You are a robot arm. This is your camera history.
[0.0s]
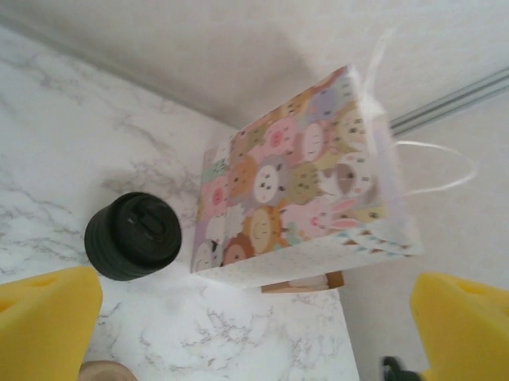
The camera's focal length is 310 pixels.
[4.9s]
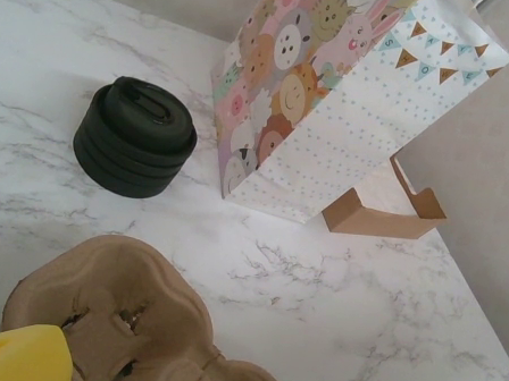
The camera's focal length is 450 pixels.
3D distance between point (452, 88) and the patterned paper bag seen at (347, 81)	3.8 in.
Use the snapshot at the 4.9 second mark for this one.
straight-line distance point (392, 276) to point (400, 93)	11.1 in.
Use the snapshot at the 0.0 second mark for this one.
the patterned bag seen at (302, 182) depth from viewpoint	13.6 in.
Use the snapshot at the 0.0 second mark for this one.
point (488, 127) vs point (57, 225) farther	Point (488, 127).
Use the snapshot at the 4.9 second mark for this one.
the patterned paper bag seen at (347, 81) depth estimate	13.9 in.
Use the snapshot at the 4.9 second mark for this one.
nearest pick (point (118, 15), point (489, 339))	Point (118, 15).
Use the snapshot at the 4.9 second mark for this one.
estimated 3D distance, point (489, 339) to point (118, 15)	26.1 in.
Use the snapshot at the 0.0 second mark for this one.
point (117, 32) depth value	15.9 in.
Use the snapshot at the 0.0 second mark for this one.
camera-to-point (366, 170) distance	11.6 in.
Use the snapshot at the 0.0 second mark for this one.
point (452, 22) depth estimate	18.7 in.
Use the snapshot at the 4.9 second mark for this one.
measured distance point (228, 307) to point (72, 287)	6.0 in.
